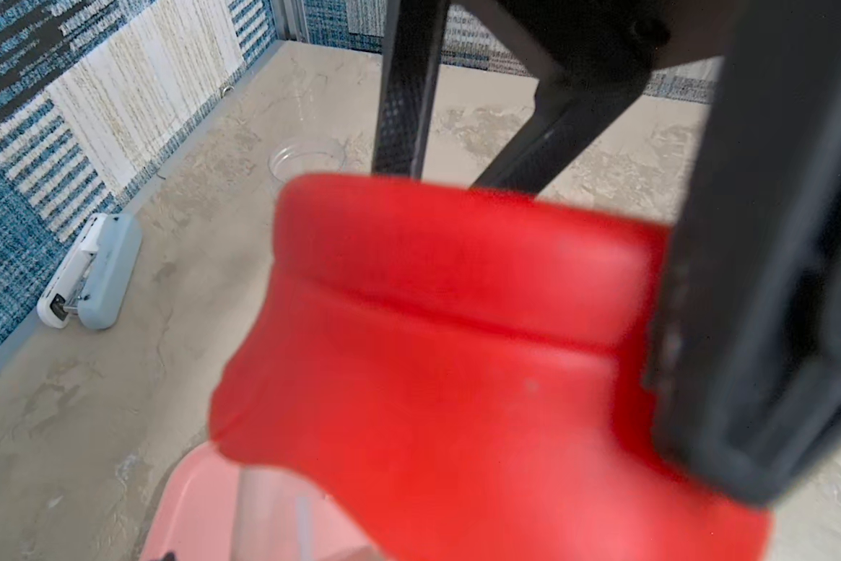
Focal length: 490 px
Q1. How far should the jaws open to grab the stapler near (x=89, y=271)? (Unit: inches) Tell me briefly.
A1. Roughly 2.1 in.

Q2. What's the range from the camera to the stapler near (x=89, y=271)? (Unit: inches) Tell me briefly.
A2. Close to 15.3 in.

